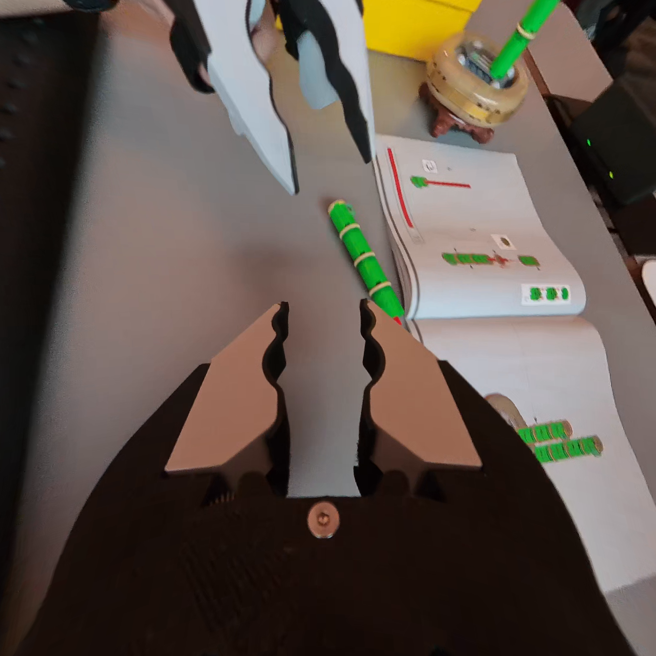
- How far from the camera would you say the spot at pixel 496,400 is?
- 20.6cm.
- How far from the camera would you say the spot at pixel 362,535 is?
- 4.8cm.
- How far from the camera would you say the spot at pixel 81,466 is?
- 14.2cm.
